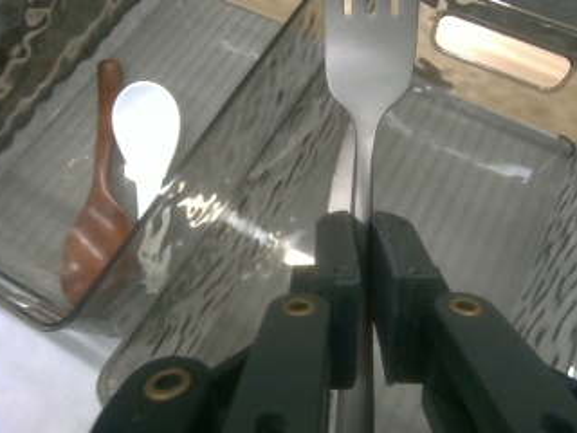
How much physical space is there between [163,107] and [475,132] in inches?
8.27

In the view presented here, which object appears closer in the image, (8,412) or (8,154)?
(8,412)

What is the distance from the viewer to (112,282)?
0.17 meters

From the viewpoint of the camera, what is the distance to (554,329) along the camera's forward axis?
16.0 centimetres

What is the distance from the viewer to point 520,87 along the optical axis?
23.8 centimetres

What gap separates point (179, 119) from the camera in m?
0.28

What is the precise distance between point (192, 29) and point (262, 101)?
5.34 inches

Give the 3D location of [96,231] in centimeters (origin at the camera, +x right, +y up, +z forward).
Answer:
(-10.8, -0.9, 23.4)

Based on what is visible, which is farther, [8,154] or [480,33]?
[8,154]

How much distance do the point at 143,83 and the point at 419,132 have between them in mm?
186

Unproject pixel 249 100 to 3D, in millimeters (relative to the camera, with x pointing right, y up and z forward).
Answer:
(-20, 61, 209)

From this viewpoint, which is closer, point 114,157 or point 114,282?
point 114,282

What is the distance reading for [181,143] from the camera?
27.5cm

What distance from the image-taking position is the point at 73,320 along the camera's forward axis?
0.525 feet

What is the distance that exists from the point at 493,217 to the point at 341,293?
0.21 meters

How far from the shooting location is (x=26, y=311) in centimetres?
16.3

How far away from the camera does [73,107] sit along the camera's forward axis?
29.4cm

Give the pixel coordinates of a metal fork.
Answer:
(368,62)
